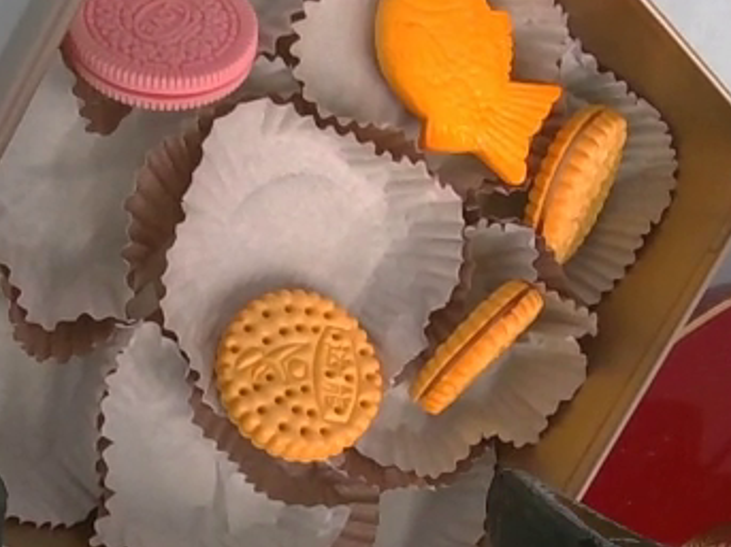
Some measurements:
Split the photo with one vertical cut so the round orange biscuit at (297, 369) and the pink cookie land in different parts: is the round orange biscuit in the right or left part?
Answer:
Right.
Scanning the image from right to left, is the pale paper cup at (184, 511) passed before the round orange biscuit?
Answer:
No.
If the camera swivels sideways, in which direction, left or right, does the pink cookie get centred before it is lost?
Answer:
Left.
